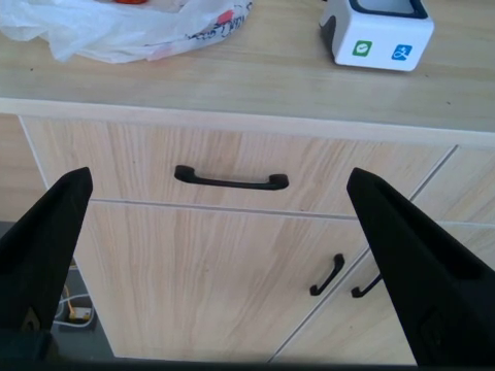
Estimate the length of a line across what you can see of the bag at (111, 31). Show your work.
Real size ≈ 26.1 cm
Edge pixels: (1, 31), (233, 31)
Apparent size = 233 − 1 = 232 px
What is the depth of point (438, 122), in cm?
35.4
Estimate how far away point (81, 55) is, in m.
0.389
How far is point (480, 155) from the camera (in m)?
0.370
